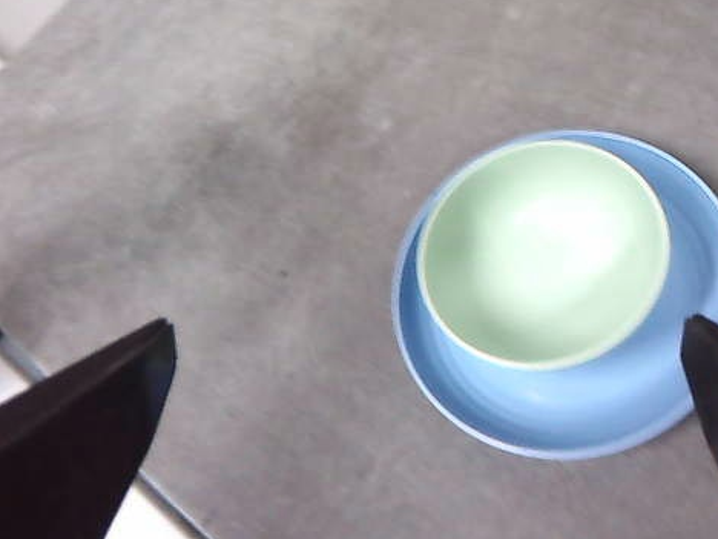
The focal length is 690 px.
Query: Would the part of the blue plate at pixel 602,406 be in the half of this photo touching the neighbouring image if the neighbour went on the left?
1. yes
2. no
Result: 2
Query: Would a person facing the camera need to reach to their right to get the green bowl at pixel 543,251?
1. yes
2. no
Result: 2
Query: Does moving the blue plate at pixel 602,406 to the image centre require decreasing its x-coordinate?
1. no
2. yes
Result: 2
